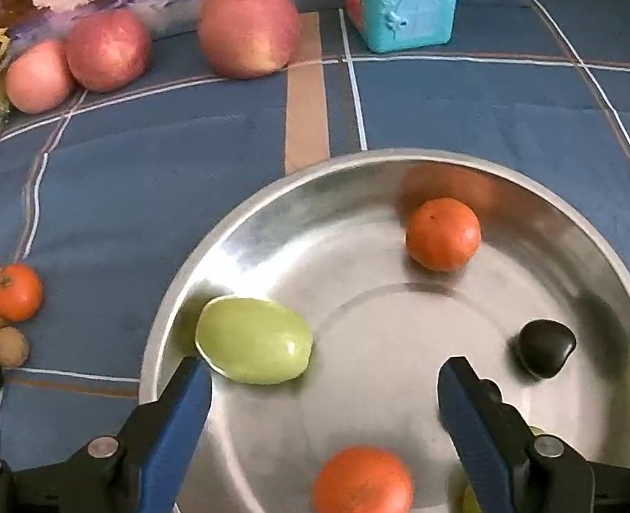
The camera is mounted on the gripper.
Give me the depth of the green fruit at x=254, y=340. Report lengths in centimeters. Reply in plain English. The range from the camera to the green fruit at x=254, y=340 is 16.8 centimetres.
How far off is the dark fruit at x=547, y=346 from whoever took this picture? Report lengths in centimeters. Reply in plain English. The dark fruit at x=547, y=346 lies at roughly 16.6 centimetres from the camera.
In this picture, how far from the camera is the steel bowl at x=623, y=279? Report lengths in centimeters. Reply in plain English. Relative to the camera, the steel bowl at x=623, y=279 sits at a depth of 16.0 centimetres.
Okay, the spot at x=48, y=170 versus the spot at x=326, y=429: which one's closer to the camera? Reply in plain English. Measured from the camera, the closer of the spot at x=48, y=170 and the spot at x=326, y=429 is the spot at x=326, y=429.
